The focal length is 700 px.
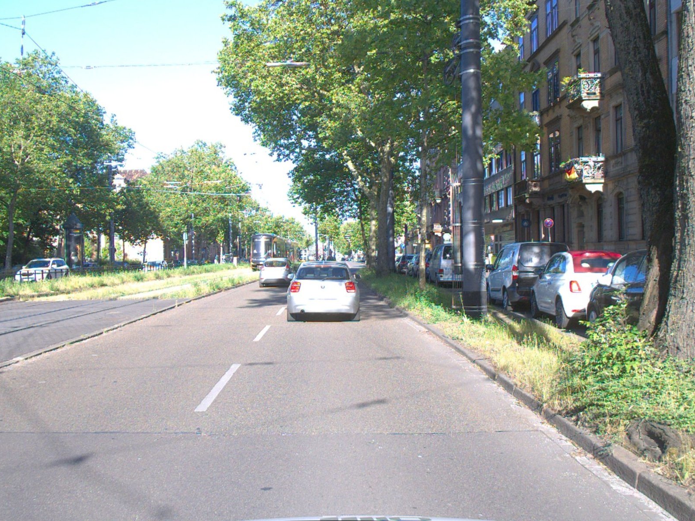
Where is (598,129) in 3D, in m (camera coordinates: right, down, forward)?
(12.19, -6.06, 34.13)

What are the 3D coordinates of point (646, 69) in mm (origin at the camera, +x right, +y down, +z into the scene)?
(2855, -1737, 6724)

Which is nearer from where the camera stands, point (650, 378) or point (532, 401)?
point (650, 378)

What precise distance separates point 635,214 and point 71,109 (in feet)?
136

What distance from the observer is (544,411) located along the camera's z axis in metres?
7.03

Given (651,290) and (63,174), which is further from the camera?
(63,174)

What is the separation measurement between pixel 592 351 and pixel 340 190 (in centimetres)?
4837

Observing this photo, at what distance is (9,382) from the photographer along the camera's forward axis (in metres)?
8.84

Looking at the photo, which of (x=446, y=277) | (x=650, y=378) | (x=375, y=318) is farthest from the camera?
(x=446, y=277)

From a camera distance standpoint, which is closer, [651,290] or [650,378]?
[650,378]

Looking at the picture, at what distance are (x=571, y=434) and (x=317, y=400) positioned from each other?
8.82ft

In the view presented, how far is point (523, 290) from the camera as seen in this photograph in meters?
17.3

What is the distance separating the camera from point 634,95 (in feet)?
22.3

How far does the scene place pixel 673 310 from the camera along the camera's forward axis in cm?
620

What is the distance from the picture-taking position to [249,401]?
773cm

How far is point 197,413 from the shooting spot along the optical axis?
707cm

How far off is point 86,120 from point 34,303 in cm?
3601

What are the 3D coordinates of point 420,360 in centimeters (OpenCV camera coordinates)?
(110, 144, 1065)

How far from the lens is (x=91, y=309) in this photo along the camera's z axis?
2028 cm

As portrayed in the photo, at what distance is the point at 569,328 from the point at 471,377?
17.2 ft

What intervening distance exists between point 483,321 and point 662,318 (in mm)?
8832

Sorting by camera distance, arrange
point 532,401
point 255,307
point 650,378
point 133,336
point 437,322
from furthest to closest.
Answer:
point 255,307 > point 437,322 > point 133,336 > point 532,401 > point 650,378

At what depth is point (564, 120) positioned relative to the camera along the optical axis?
126 feet
